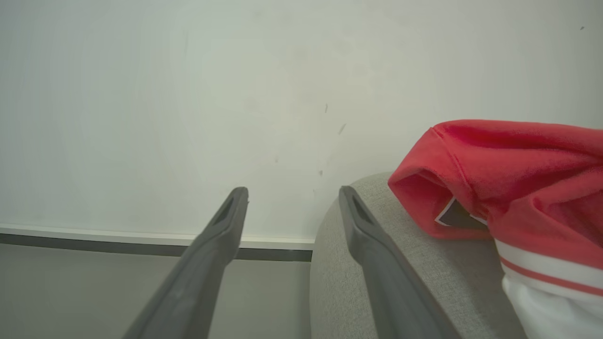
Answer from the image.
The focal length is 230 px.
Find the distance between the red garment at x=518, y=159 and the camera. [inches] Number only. 4.3
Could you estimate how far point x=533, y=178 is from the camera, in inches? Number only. 4.2
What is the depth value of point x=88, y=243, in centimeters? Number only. 53.1
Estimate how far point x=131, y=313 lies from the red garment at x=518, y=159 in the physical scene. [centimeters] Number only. 59.6
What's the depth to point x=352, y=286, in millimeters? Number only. 193
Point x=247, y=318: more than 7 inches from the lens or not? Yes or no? Yes.
